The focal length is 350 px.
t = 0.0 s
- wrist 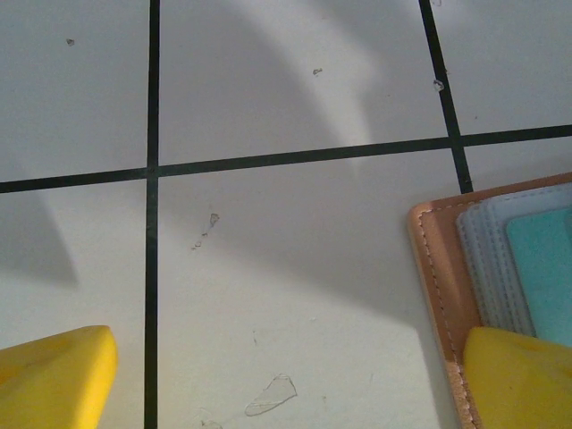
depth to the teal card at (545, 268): 0.092m.
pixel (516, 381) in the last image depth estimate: 0.075m.
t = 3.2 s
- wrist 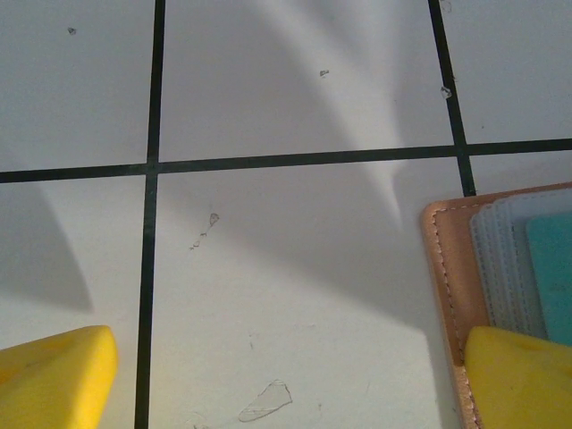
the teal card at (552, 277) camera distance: 0.091m.
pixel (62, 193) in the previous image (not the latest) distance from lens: 0.117m.
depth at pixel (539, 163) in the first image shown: 0.110m.
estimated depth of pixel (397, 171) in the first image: 0.112m.
